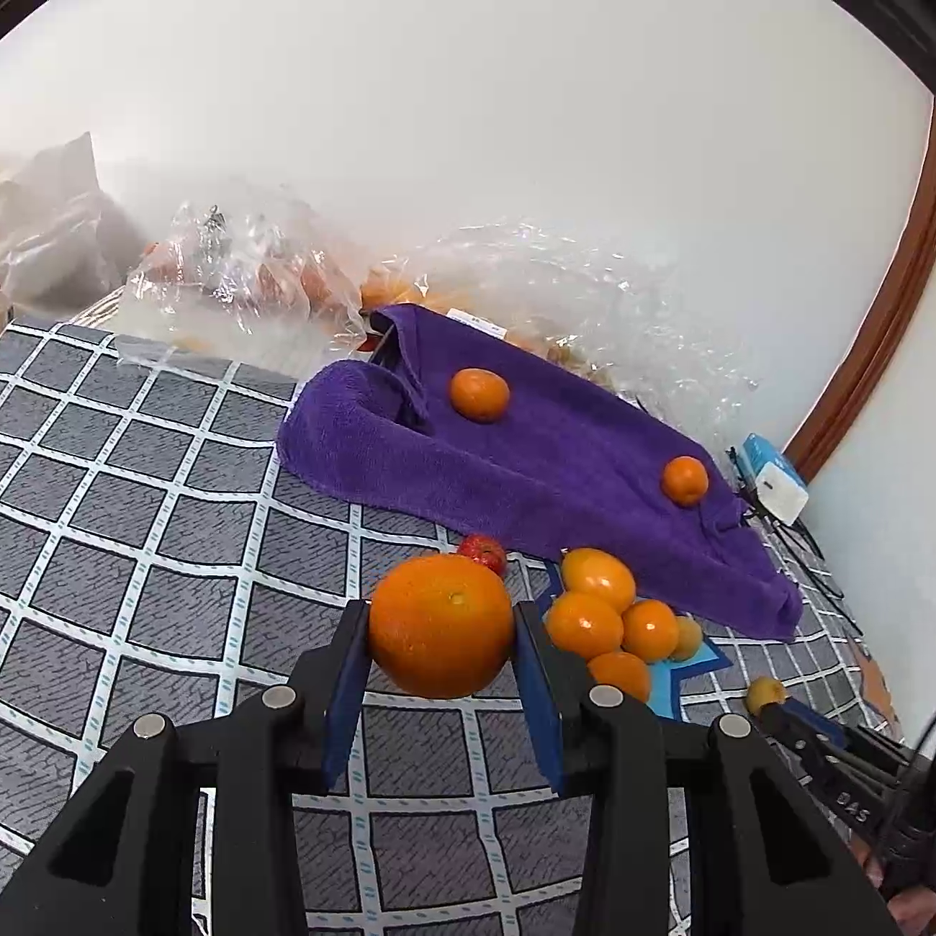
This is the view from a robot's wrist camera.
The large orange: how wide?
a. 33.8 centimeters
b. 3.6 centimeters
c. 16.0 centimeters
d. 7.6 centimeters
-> b
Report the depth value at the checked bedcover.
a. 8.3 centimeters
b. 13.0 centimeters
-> b
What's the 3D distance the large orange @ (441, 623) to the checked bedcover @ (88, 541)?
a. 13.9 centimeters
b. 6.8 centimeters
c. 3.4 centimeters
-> a
